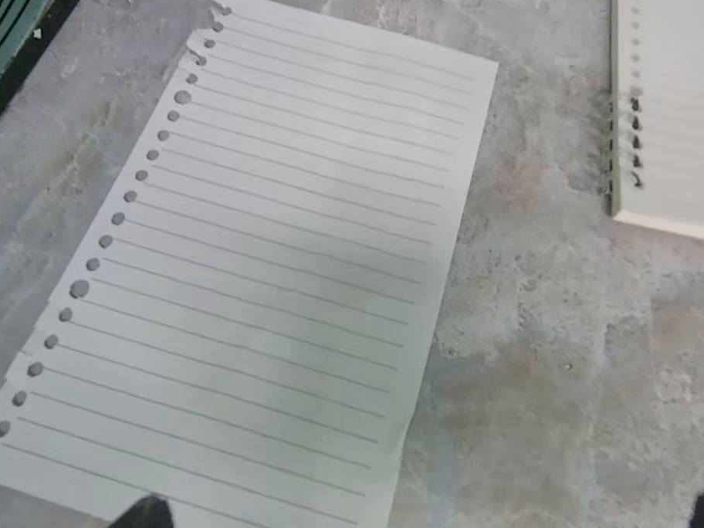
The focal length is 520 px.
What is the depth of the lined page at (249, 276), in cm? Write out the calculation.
Real span ≈ 14.8 cm
Opposite edges: (90, 226), (433, 334)
Apparent span = √((433 - 90)² + (334 - 226)²) = 360 px
Depth = focal length × real span / apparent span = 520 × 14.8 / 360 = 21.4 cm
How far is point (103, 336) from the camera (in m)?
0.199
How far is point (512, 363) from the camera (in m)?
0.197
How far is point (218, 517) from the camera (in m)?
0.175
